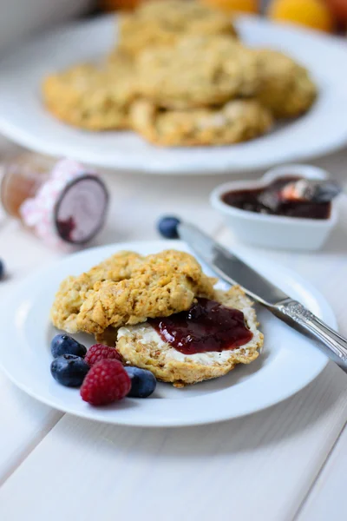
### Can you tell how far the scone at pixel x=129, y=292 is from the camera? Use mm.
482 mm.

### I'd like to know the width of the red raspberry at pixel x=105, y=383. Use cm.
2.2 cm.

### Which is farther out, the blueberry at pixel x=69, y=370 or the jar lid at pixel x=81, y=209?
The jar lid.

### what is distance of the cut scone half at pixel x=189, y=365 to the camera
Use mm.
460 mm.

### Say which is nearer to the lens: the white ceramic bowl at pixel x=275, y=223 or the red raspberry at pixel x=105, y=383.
The red raspberry.

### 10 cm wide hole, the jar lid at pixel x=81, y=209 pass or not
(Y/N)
Y.

